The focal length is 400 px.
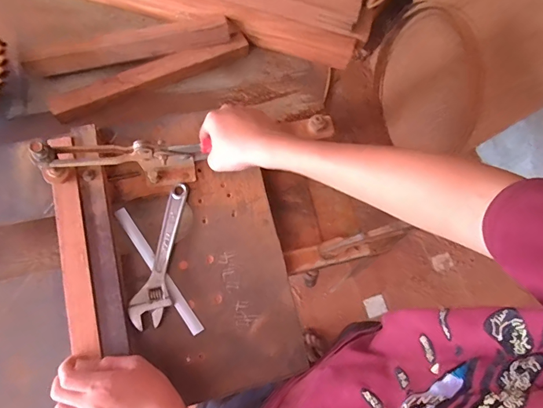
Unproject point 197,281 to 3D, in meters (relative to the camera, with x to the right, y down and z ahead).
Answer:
(-0.100, 0.106, 0.545)

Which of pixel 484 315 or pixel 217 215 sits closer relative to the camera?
pixel 484 315

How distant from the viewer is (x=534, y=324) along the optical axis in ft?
0.847

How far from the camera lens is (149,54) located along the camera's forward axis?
65.7 cm

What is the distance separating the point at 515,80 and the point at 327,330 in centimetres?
94.5

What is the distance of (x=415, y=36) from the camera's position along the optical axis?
138.5 cm

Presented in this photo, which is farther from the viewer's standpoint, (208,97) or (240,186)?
(208,97)

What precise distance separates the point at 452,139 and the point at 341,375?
1.092 meters

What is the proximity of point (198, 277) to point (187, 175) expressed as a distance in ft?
0.483

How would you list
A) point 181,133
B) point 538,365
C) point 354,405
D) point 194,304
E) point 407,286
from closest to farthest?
point 538,365 < point 354,405 < point 194,304 < point 181,133 < point 407,286

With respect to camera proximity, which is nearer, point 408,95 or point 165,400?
point 165,400

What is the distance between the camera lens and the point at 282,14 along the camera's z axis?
657 mm

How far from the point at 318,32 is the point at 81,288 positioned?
20.83 inches

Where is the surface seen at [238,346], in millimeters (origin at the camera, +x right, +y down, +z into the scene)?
(-43, 186, 523)

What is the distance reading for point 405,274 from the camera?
143.1 centimetres

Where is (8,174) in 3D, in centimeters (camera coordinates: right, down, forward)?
(-36.3, -4.1, 55.3)

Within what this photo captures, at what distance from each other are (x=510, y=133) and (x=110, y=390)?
1.457m

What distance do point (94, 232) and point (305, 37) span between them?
45.9 cm

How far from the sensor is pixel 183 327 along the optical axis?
20.59 inches

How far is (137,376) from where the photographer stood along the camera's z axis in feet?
1.483

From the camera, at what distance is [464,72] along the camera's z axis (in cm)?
115.0

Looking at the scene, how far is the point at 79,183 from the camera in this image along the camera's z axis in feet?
1.757

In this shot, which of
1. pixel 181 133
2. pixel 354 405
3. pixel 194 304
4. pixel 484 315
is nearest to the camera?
pixel 484 315
